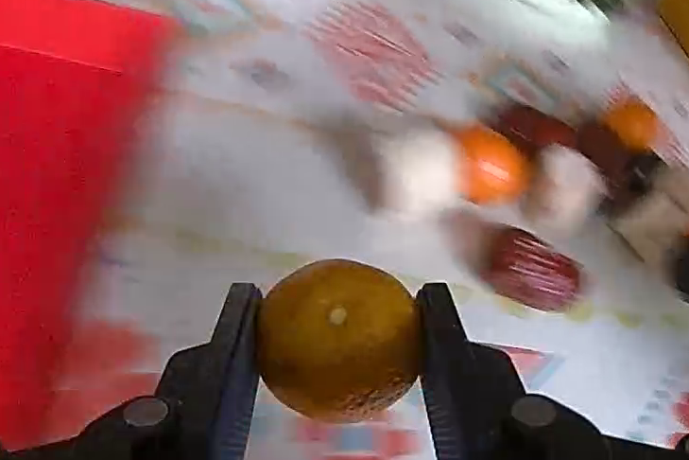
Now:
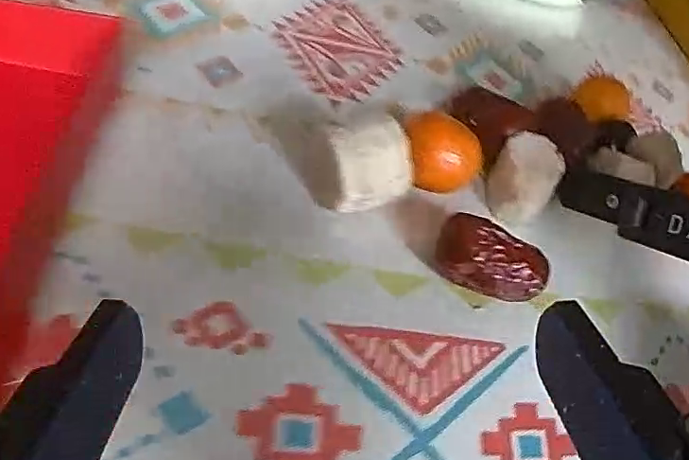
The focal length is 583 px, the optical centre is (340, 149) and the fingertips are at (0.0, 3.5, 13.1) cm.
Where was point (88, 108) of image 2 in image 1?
[133, 106]
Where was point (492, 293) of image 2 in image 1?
[535, 305]
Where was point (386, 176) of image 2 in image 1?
[435, 188]
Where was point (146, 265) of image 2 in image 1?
[194, 268]
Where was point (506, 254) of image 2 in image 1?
[549, 267]
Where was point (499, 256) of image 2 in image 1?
[543, 269]
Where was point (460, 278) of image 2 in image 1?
[507, 290]
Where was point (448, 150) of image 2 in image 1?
[496, 166]
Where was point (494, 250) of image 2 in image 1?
[538, 263]
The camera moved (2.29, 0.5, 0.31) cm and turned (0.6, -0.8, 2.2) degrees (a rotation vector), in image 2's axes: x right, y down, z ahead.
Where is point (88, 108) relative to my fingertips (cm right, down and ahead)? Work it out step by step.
Same point in image 1: (133, 106)
Lens distortion: too large to triangulate
Estimated depth ≈ 20.1 cm
Right of the camera ≈ -9.3 cm
Down from the camera ≈ -1.5 cm
Offset = (right, down, depth) − fingertips = (-9.3, -1.5, 20.1) − (0.0, 3.5, 13.1) = (-9.3, -5.0, 7.0) cm
Is that point where the fingertips would close? no
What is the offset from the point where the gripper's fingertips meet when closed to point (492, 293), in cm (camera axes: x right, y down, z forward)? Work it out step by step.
Same point in image 1: (535, 305)
Lens distortion: too large to triangulate
Estimated depth ≈ 20.3 cm
Right of the camera ≈ 5.6 cm
Down from the camera ≈ 5.3 cm
Offset = (right, down, depth) − fingertips = (5.6, 5.3, 20.3) − (0.0, 3.5, 13.1) = (5.6, 1.8, 7.2) cm
Is that point where the fingertips would close? no
